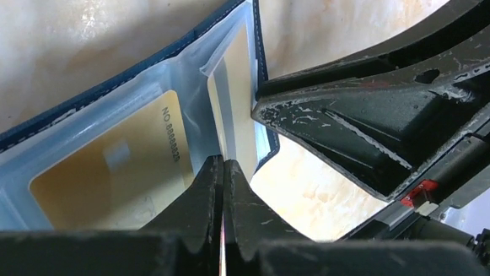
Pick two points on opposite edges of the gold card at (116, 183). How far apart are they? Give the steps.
Actual span ≈ 6.1 cm
Edge pixels: (53, 225), (186, 138)
Span in pixels = √((186 - 53)² + (225 - 138)²) = 159 px
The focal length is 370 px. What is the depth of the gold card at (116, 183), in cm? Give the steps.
Distance = focal length × actual span / span in pixels = 370 × 6.1 / 159 = 14.2 cm
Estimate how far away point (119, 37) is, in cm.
14.2
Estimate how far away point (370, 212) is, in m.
0.373
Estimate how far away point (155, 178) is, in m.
0.154
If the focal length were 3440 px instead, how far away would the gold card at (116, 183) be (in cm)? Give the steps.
Distance = focal length × actual span / span in pixels = 3440 × 6.1 / 159 = 132.0 cm
